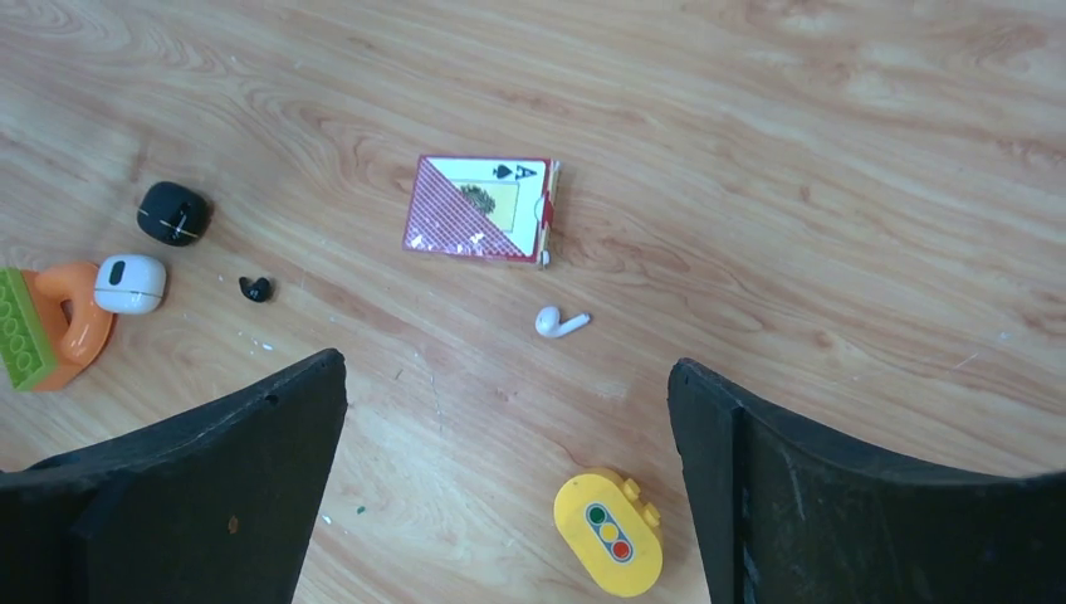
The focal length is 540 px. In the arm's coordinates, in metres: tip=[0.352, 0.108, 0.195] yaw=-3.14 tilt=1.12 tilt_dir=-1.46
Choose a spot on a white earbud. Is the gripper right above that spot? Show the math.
White earbud: at (548, 324)
Where the gripper would land: (589, 396)
Gap right in the image ~ -0.021 m
Gap up in the image ~ 0.042 m
Image right, in the arm's axes = (cos(yaw), sin(yaw)) = (cos(-3.14), sin(-3.14)) = (-1.000, -0.002)
Image up, in the arm's axes = (-sin(yaw), cos(yaw)) = (0.002, -1.000)
Move = gap right * image right + gap up * image up = -0.021 * (-1.000, -0.002) + 0.042 * (0.002, -1.000) = (0.021, -0.042) m
Goal = tip + move = (0.352, 0.108) + (0.021, -0.042) = (0.373, 0.066) m
Distance to move = sqrt(0.021**2 + (-0.042)**2) = 0.047 m
Lined up (within 0.02 m)? 0.047 >= 0.02, so no
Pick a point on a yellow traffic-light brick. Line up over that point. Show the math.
Yellow traffic-light brick: at (609, 532)
Where the gripper would land: (589, 396)
Gap right in the image ~ 0.012 m
Gap up in the image ~ -0.070 m
Image right, in the arm's axes = (cos(yaw), sin(yaw)) = (cos(-3.14), sin(-3.14)) = (-1.000, -0.002)
Image up, in the arm's axes = (-sin(yaw), cos(yaw)) = (0.002, -1.000)
Move = gap right * image right + gap up * image up = 0.012 * (-1.000, -0.002) + (-0.070) * (0.002, -1.000) = (-0.012, 0.070) m
Goal = tip + move = (0.352, 0.108) + (-0.012, 0.070) = (0.340, 0.178) m
Distance to move = sqrt((-0.012)**2 + 0.070**2) = 0.071 m
Lined up already (within 0.02 m)? 0.071 >= 0.02, so no
